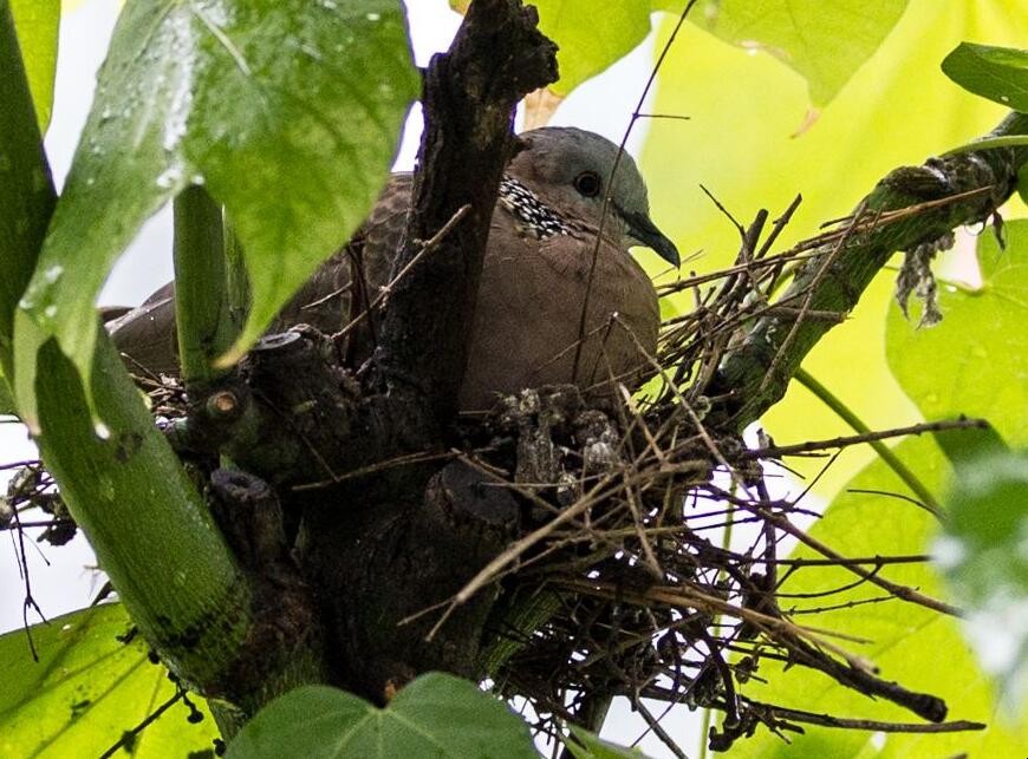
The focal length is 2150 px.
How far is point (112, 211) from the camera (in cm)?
46.1
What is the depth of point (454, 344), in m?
0.62
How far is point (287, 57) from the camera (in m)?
0.47
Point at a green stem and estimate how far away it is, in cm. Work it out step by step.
Position in the image: (200, 285)
Edge pixels: (195, 185), (202, 381)
Size in the image = √((202 − 195)² + (381 − 185)²) = 196 px
Actual size ≈ 5.0 cm
Depth = focal length × actual size ÷ size in the image = 2150 × 5.0 ÷ 196 = 54.8 cm
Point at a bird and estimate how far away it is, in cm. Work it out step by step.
Position in the image: (519, 277)
Edge pixels: (112, 339), (675, 249)
Size in the image = √((675 − 112)² + (339 − 249)²) = 570 px
Actual size ≈ 19.2 cm
Depth = focal length × actual size ÷ size in the image = 2150 × 19.2 ÷ 570 = 72.4 cm
